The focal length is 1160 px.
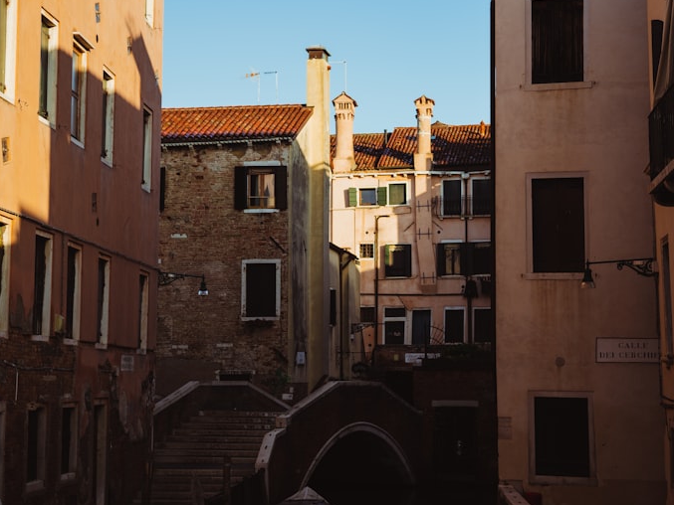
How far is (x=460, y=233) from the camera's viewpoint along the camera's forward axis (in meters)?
39.3

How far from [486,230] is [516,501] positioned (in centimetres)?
2501

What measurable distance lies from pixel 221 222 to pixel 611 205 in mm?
13235

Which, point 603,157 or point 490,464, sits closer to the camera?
point 603,157

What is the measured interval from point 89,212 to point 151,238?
3532 mm

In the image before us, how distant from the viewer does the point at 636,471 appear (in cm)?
1590

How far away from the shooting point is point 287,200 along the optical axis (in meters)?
27.5

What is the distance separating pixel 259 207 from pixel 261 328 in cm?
291

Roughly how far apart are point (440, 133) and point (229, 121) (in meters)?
15.4

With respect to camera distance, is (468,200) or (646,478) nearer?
(646,478)

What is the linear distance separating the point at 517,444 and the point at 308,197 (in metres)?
14.9

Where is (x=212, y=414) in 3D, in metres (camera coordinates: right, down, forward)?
(-2.67, 3.47, 24.71)

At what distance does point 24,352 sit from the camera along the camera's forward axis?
1362 centimetres

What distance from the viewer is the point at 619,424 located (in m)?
16.0

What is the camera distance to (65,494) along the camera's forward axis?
15.1 metres

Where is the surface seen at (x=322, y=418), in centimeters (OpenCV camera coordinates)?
(-35, 383, 2675)

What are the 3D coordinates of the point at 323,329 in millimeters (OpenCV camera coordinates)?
(-376, 2074, 31095)

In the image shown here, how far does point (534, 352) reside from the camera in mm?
16405

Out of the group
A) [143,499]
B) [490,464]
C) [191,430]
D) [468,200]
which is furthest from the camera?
[468,200]

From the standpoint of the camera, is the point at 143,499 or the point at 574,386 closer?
the point at 143,499

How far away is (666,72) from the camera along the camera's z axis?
12.1 meters

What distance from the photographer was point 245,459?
886 inches

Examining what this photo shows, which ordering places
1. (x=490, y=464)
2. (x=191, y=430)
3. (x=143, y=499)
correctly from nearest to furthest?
(x=143, y=499)
(x=191, y=430)
(x=490, y=464)
